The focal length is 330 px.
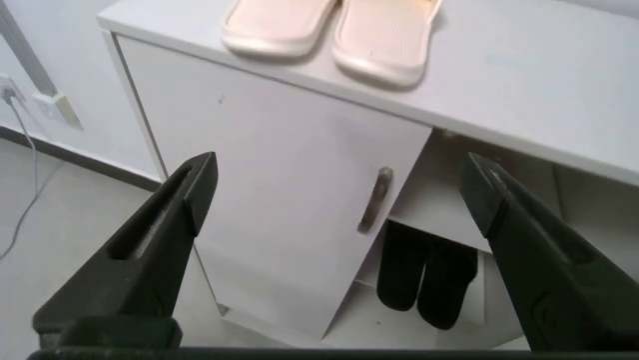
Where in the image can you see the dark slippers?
[424,275]

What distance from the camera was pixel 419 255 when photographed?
0.61 m
